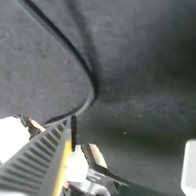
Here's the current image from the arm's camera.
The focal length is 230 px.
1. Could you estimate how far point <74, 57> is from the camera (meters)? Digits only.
0.112
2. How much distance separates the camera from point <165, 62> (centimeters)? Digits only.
10.1
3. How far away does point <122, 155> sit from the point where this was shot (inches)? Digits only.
7.5
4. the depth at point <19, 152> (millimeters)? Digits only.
93
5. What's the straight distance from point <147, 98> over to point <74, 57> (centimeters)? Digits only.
4.4
